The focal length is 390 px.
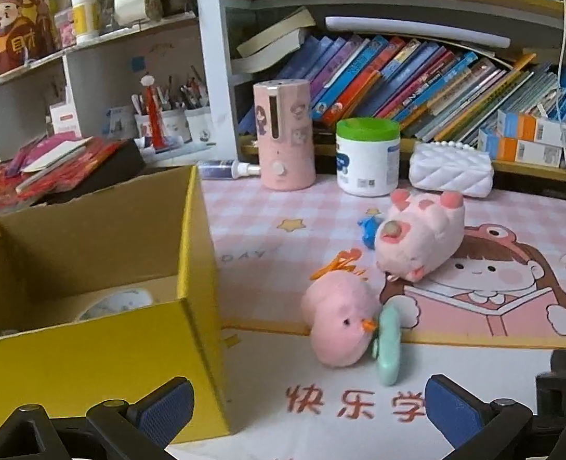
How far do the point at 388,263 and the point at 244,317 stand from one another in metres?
0.139

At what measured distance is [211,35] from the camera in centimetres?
57.3

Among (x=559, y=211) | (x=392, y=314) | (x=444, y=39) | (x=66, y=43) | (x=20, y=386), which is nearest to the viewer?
(x=20, y=386)

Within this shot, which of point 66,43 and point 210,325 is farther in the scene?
point 66,43

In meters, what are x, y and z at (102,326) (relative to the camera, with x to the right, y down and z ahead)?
(-0.089, 0.044, 0.170)

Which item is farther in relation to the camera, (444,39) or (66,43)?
(66,43)

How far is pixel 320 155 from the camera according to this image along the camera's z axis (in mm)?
645

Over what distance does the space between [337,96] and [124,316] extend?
0.581m

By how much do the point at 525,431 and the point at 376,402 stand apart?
18.7cm

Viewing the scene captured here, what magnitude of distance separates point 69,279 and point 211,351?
24.4 cm

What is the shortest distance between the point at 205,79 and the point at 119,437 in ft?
2.893

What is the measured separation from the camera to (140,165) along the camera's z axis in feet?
2.510

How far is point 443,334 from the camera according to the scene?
0.959 feet

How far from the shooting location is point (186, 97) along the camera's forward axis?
2.721 feet

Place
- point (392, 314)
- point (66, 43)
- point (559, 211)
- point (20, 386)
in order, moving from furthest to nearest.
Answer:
1. point (66, 43)
2. point (559, 211)
3. point (392, 314)
4. point (20, 386)

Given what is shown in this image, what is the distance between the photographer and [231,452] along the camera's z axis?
218 mm

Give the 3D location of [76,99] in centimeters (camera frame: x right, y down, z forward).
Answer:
(-48.2, -31.9, 78.3)

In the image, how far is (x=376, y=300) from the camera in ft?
0.959

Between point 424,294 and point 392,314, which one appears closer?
point 392,314

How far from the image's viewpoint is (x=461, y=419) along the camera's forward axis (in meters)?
0.096

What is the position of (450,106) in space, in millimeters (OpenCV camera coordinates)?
(283, -223, 604)

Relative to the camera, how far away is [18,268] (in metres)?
0.356

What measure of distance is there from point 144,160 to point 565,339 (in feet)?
2.610
